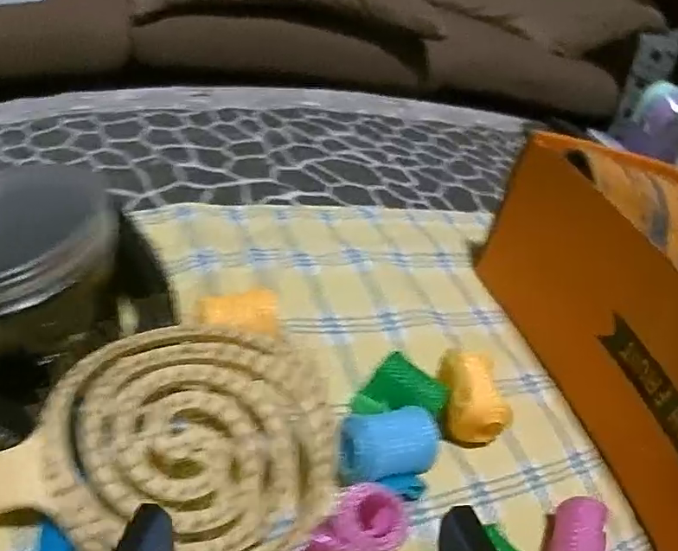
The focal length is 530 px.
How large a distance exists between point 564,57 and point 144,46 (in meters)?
1.011

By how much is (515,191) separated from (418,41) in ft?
2.645

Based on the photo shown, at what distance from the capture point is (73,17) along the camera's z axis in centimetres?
70.1

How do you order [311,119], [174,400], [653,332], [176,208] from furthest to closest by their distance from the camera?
[311,119] → [176,208] → [653,332] → [174,400]

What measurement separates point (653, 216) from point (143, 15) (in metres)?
0.788

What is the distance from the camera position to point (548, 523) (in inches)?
7.21

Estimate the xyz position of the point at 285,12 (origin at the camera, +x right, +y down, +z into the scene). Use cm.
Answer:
(-8.2, -45.4, 83.3)

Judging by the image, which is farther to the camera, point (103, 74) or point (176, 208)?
point (103, 74)

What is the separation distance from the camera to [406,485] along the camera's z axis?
0.174 m

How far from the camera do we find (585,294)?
22.9 cm

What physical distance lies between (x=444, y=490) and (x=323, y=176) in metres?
0.236

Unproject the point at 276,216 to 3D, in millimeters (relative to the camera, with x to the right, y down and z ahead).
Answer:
(-35, -34, 301)

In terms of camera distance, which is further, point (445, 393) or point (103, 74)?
point (103, 74)

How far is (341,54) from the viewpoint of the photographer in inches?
35.54

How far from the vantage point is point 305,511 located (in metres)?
0.146

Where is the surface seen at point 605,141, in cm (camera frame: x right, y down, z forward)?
(34.5, -18.8, 62.5)

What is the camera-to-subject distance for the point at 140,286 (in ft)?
0.618

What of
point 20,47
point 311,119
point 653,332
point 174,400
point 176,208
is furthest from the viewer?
point 20,47

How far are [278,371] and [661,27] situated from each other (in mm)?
1700

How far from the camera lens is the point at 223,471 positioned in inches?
5.78

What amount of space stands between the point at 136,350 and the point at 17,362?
4.0cm

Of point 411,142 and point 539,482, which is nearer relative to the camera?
point 539,482

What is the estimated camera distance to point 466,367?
20.5 centimetres
